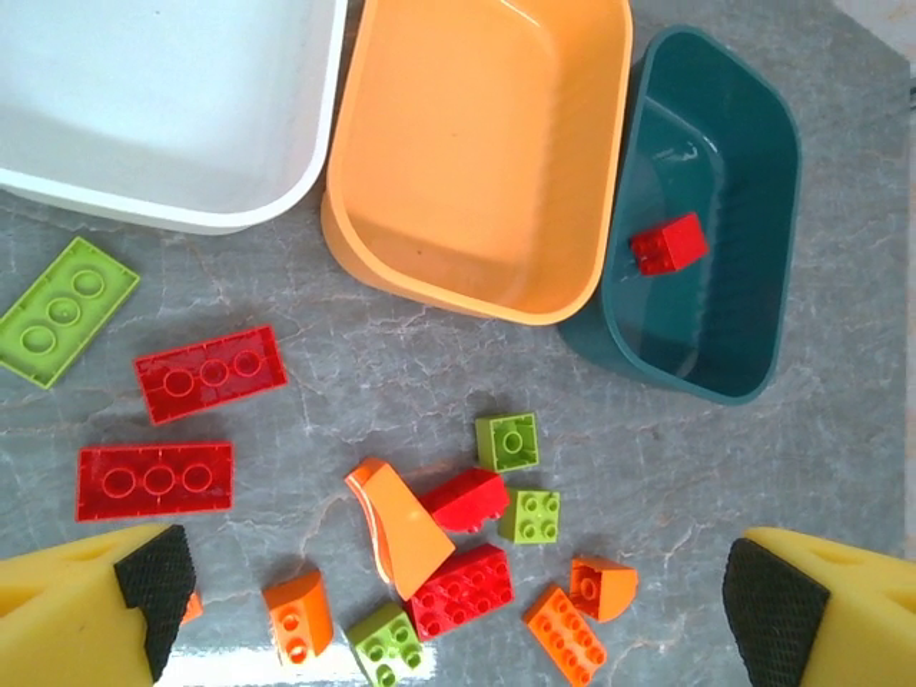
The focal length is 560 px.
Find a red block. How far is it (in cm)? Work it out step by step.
Position in the image: (465, 497)
Edge pixels: (435, 521), (504, 482)
Span in pixels = √((504 - 435)² + (521 - 482)²) = 79 px
Actual span ≈ 4.6 cm
Distance = focal length × actual span / span in pixels = 560 × 4.6 / 79 = 32.6 cm
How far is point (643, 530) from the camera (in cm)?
41.2
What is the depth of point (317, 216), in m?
0.32
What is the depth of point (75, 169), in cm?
26.5
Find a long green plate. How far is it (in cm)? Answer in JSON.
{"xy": [66, 312], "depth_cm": 25.4}
